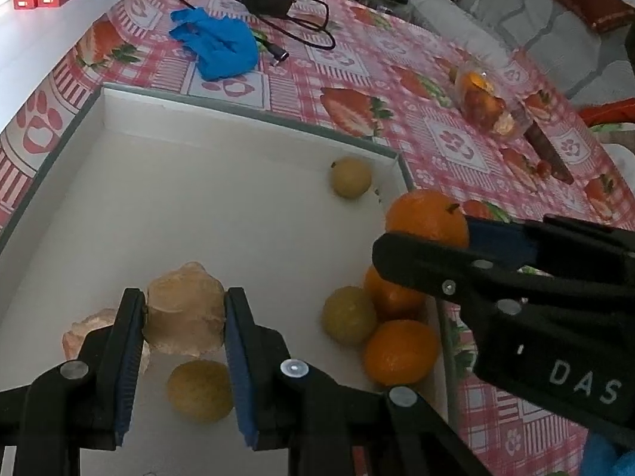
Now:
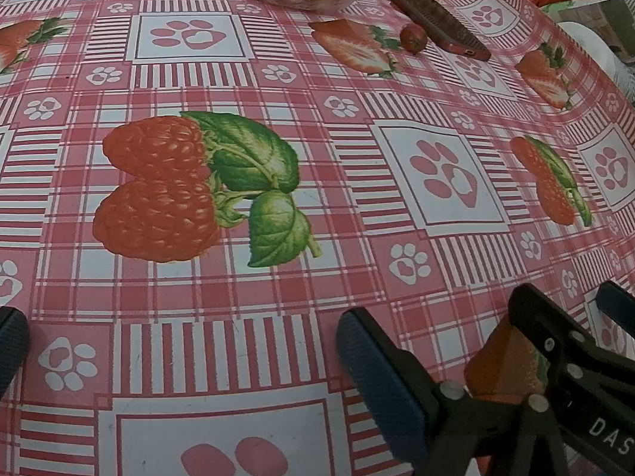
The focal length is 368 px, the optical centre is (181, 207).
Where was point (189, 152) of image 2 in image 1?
hidden
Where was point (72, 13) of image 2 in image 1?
[384, 98]
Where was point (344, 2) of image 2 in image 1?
[512, 137]
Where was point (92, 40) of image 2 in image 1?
[414, 130]
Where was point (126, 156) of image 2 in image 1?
hidden
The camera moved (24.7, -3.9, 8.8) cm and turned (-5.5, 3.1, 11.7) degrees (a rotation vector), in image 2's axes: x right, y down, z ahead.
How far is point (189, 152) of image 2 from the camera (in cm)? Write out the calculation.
In image 1: hidden, so can't triangulate
Estimated depth ≈ 15.6 cm
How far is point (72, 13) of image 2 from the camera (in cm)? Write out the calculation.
In image 1: (384, 98)
Lens distortion: too large to triangulate
Estimated depth ≈ 24.2 cm
